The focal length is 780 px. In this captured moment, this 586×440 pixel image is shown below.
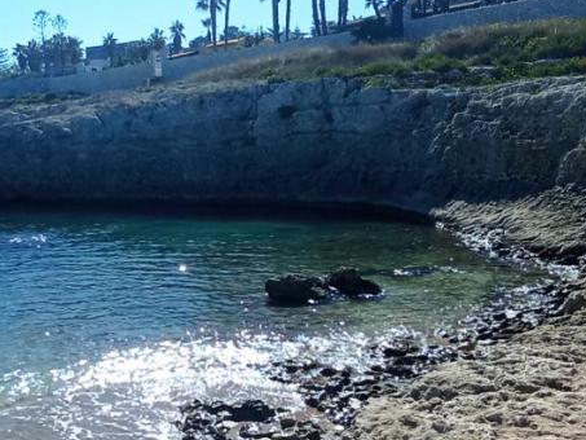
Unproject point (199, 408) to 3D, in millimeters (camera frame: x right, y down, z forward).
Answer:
(-1673, 3315, 13514)

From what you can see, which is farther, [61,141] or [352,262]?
[61,141]

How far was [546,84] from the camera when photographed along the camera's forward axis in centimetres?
3555

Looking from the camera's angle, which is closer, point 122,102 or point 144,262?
point 144,262

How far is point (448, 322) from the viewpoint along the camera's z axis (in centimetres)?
1866

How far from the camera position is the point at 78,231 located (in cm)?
3605

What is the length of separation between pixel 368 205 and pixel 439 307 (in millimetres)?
19895

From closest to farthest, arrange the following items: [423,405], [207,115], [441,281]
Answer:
[423,405]
[441,281]
[207,115]

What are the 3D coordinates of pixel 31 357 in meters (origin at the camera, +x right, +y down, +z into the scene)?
(-5.82, 3.05, 16.67)

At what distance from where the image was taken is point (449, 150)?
121 ft

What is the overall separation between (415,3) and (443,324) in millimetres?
48516

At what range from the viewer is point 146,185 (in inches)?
1821

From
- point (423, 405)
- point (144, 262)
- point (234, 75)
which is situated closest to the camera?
point (423, 405)

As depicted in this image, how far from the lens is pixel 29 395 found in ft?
47.4

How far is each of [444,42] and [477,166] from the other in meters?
15.8

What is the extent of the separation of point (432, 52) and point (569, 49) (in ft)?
28.6

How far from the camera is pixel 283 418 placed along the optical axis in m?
12.9

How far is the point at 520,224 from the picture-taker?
29.8 metres

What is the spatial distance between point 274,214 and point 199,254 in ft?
34.3

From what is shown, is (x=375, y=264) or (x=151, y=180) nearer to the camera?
(x=375, y=264)

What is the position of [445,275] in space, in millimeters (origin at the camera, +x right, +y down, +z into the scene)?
(4490, 1660, 23871)

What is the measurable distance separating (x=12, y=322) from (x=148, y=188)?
2707 cm

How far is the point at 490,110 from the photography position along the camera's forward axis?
36.0 m
